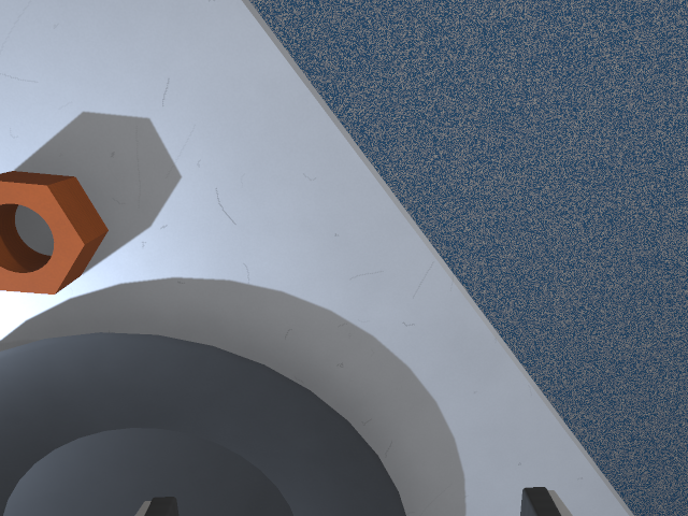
Between pixel (273, 160) and pixel (659, 247), which is further from where the shot was taken?
A) pixel (273, 160) B) pixel (659, 247)

B

Between the nut at pixel (65, 221) and pixel (299, 282), which is further from where the shot was taken?
A) the nut at pixel (65, 221) B) pixel (299, 282)

B

Between pixel (25, 211) and pixel (577, 49), which is further from where the shot was taken?
A) pixel (577, 49) B) pixel (25, 211)

A

Find the depth of pixel (534, 446).
A) 22.8 cm B) 47.9 cm

A

What's the camera depth reading for pixel (54, 309)?
A) 20.0 cm B) 11.7 cm

A

What's the spatial distance between pixel (25, 211) and pixel (54, 309)?
A) 7.5 cm B) 4.0 cm

B

